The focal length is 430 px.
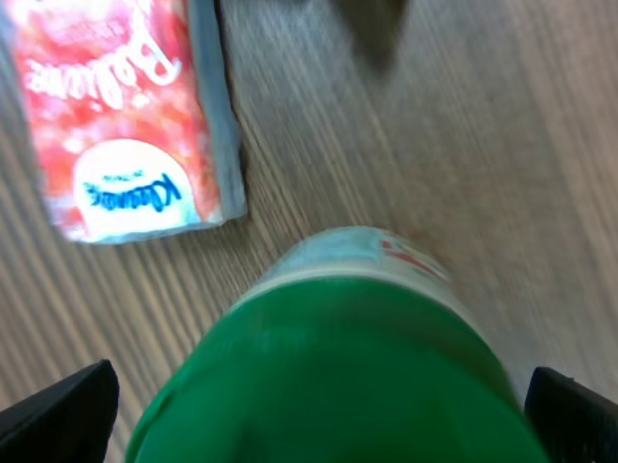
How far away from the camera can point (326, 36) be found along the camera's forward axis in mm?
129

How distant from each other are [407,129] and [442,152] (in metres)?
0.01

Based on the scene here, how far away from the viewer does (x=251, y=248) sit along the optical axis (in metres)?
0.14

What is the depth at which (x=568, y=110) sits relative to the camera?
0.12 m

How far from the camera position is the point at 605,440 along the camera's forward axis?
0.223 ft

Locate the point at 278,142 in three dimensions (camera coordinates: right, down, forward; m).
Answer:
(-0.010, -0.029, 0.137)

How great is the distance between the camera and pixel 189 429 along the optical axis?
5.9cm

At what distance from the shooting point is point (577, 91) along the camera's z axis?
121 mm

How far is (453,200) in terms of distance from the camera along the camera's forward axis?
132mm

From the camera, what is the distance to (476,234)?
0.434 ft

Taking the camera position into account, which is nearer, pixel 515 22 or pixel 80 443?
pixel 80 443

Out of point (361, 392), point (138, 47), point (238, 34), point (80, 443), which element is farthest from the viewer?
point (238, 34)

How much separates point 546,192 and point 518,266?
0.03m

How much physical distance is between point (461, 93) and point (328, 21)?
0.150ft

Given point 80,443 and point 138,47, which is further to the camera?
point 138,47

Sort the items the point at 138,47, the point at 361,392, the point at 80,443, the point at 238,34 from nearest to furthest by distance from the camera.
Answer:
the point at 361,392 < the point at 80,443 < the point at 138,47 < the point at 238,34

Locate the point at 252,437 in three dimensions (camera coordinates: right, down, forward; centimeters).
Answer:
(-0.7, 2.7, 5.5)

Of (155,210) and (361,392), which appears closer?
(361,392)

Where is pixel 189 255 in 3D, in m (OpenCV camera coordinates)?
(-0.041, 0.008, 0.148)

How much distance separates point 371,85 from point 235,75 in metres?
0.04

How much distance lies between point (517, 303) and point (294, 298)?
0.09 m

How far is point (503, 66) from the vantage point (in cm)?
12.3

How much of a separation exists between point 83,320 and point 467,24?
0.538ft
